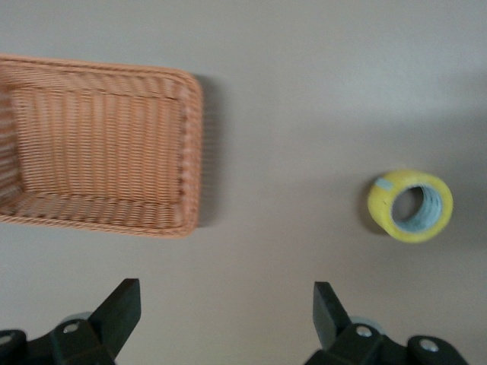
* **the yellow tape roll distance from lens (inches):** 18.0
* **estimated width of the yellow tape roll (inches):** 4.8
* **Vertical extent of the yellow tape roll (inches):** 2.1
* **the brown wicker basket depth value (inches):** 19.0
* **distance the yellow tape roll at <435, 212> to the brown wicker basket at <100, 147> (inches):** 21.5
